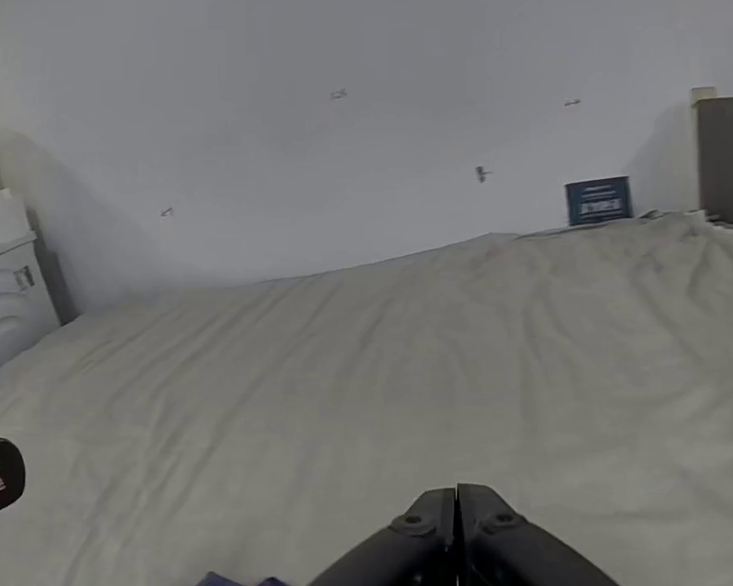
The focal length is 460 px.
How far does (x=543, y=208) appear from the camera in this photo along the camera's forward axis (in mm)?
1157

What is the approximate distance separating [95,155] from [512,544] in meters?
1.74

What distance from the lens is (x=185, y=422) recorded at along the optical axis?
628 mm

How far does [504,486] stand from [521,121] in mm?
988

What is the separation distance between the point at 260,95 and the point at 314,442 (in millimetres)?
1038

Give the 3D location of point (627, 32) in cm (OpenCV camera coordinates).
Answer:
(64.4, -69.1, 94.1)

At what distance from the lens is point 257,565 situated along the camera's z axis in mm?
365

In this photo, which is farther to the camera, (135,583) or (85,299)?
(85,299)

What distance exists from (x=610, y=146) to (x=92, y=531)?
131.7 cm

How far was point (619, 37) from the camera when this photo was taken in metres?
0.95

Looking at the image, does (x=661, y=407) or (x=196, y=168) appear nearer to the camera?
(x=661, y=407)

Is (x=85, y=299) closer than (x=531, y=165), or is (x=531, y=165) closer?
(x=531, y=165)

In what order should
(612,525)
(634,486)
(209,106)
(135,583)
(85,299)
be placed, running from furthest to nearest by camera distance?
(85,299) > (209,106) > (135,583) > (634,486) > (612,525)

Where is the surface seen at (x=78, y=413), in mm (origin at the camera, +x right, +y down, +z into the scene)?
(-529, 210, 731)

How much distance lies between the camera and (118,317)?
4.328 feet

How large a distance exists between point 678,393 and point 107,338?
124.9cm

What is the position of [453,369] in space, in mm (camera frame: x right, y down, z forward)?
(111, 100, 588)

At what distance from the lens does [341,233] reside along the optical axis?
1.31m

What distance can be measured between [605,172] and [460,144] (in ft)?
1.31

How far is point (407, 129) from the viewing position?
117.1 centimetres

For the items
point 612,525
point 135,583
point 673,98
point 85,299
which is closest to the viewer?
point 612,525

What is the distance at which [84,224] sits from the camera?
1521 mm

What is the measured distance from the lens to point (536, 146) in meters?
1.11
